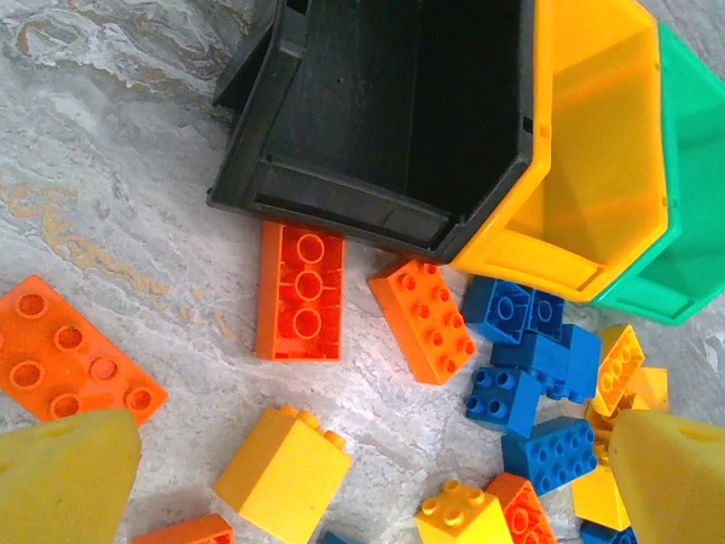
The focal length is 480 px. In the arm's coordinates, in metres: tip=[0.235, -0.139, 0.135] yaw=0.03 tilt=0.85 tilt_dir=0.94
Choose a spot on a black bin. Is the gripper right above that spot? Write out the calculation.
Black bin: pixel (386, 90)
Going straight down, the gripper lands at: (201, 392)
Offset right in the picture ≈ 0.090 m
Offset up in the picture ≈ 0.160 m
Picture right, in the arm's axes = (cos(yaw), sin(yaw)) = (cos(0.03), sin(0.03)) = (1.000, 0.030)
Picture up, in the arm's axes = (-sin(yaw), cos(yaw)) = (-0.030, 1.000)
Move = offset right · picture right + offset up · picture up = 0.090 · (1.000, 0.030) + 0.160 · (-0.030, 1.000) = (0.085, 0.163) m
Target = tip + move = (0.235, -0.139) + (0.085, 0.163) = (0.320, 0.024) m
Distance to move = √(0.085² + 0.163²) = 0.184 m
Lined up (within 0.02 m)? 0.184 ≥ 0.02, so no
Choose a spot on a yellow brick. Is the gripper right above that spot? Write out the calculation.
Yellow brick: pixel (285, 473)
Going straight down, the gripper lands at: (201, 392)
Offset right in the picture ≈ 0.024 m
Offset up in the picture ≈ -0.028 m
Picture right, in the arm's axes = (cos(yaw), sin(yaw)) = (cos(0.03), sin(0.03)) = (1.000, 0.030)
Picture up, in the arm's axes = (-sin(yaw), cos(yaw)) = (-0.030, 1.000)
Move = offset right · picture right + offset up · picture up = 0.024 · (1.000, 0.030) + (-0.028) · (-0.030, 1.000) = (0.025, -0.027) m
Target = tip + move = (0.235, -0.139) + (0.025, -0.027) = (0.260, -0.166) m
Distance to move = √(0.025² + (-0.027)²) = 0.037 m
Lined up (within 0.02 m)? 0.037 ≥ 0.02, so no
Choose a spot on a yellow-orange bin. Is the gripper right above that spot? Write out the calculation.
Yellow-orange bin: pixel (591, 126)
Going straight down, the gripper lands at: (201, 392)
Offset right in the picture ≈ 0.235 m
Offset up in the picture ≈ 0.165 m
Picture right, in the arm's axes = (cos(yaw), sin(yaw)) = (cos(0.03), sin(0.03)) = (1.000, 0.030)
Picture up, in the arm's axes = (-sin(yaw), cos(yaw)) = (-0.030, 1.000)
Move = offset right · picture right + offset up · picture up = 0.235 · (1.000, 0.030) + 0.165 · (-0.030, 1.000) = (0.230, 0.172) m
Target = tip + move = (0.235, -0.139) + (0.230, 0.172) = (0.465, 0.033) m
Distance to move = √(0.230² + 0.172²) = 0.287 m
Lined up (within 0.02 m)? 0.287 ≥ 0.02, so no
